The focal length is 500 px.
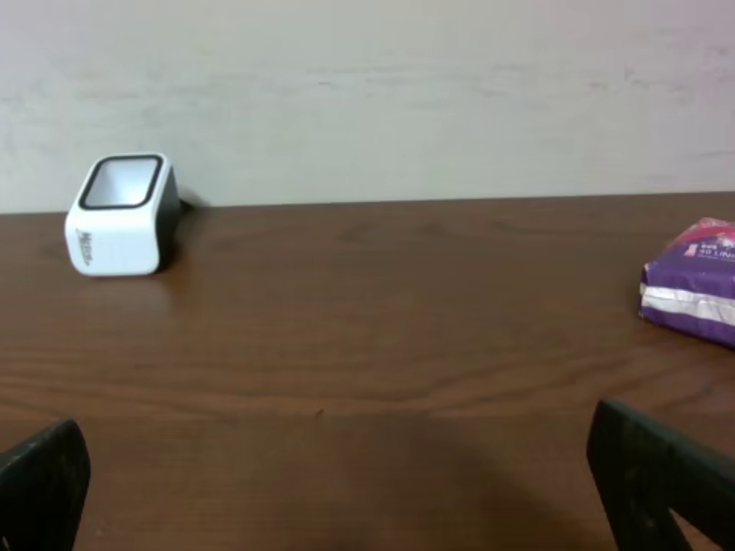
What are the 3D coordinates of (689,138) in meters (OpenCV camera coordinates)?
(0.360, -0.154, 0.584)

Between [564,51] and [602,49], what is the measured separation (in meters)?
0.039

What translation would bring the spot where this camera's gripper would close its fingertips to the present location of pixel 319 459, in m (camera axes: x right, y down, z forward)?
(-0.021, 0.075, 0.199)

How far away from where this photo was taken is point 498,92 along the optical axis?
1.781 feet

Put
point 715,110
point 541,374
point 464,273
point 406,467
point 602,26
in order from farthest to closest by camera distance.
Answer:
point 715,110 > point 602,26 > point 464,273 > point 541,374 > point 406,467

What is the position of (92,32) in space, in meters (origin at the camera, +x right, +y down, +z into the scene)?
(-0.282, -0.249, 0.483)

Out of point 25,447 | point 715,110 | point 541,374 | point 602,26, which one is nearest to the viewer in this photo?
point 25,447

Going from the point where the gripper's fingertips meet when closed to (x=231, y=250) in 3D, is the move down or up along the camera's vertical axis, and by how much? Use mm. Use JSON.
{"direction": "up", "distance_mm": 61}

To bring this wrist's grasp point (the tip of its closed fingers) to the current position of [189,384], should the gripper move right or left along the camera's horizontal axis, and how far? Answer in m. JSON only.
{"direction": "left", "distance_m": 0.120}

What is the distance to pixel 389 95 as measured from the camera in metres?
0.536

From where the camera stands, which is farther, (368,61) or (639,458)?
(368,61)

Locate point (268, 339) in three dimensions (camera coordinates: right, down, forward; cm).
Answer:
(-7.9, 5.1, 39.1)

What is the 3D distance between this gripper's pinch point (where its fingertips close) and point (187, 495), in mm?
219

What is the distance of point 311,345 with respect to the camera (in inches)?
15.13

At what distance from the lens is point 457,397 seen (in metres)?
0.340

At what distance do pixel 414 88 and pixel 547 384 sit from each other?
0.339m

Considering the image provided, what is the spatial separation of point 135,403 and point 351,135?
0.363 m

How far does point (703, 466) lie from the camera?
0.073 meters

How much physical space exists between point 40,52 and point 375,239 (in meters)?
0.404

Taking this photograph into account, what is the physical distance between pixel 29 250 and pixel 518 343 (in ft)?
1.677

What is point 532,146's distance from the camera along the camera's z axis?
1.898ft

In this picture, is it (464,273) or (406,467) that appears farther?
(464,273)

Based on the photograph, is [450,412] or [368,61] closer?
[450,412]

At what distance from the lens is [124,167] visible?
18.75 inches

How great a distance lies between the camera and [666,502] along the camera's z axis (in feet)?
0.263

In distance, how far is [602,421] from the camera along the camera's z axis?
95 mm

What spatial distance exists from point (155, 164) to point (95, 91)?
0.126 metres
